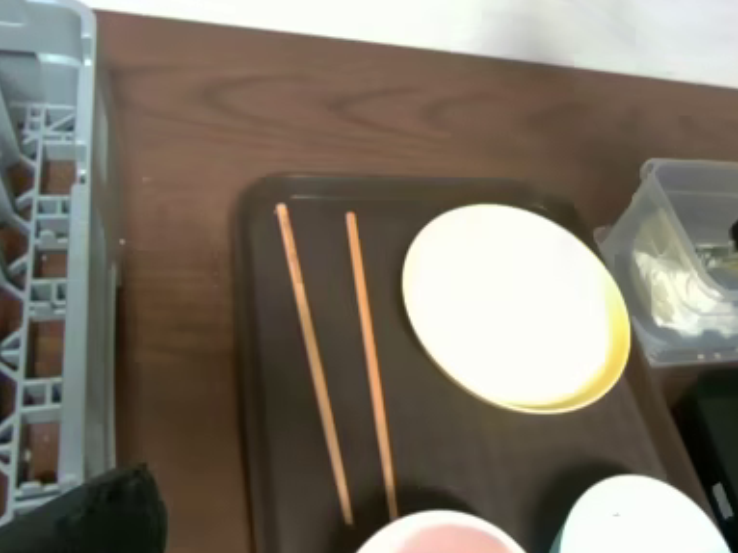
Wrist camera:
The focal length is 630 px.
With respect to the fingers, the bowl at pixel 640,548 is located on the right.
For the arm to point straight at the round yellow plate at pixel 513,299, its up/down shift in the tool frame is 0.16 metres down.
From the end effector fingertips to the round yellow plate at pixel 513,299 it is 0.40 metres.
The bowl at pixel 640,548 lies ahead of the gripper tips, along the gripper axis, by 0.21 metres.
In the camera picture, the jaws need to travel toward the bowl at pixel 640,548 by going down.
